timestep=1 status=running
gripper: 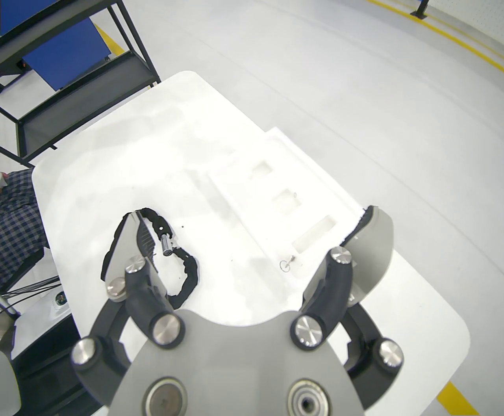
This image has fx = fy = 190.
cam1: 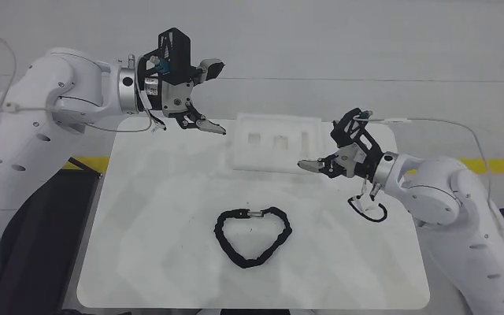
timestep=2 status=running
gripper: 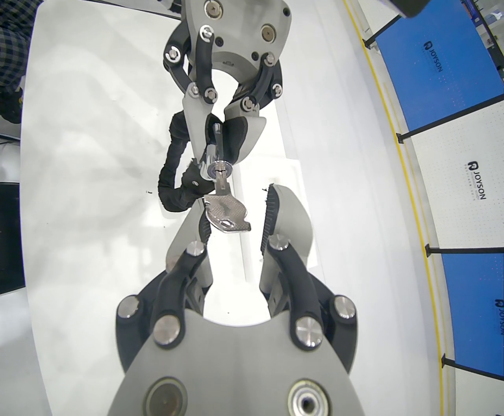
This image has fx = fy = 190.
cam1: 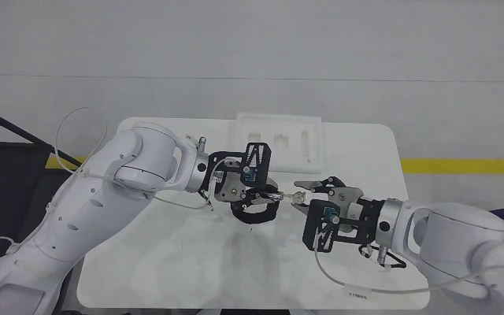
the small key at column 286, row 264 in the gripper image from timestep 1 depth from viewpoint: 13 inches.
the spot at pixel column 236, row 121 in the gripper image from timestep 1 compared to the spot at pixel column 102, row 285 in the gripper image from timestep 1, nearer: The spot at pixel column 102, row 285 in the gripper image from timestep 1.
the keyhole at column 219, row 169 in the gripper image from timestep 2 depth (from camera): 6 inches.
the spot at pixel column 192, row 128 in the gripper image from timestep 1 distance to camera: 20 inches.
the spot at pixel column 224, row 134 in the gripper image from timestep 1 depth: 20 inches.
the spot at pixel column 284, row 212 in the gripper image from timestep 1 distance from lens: 15 inches.
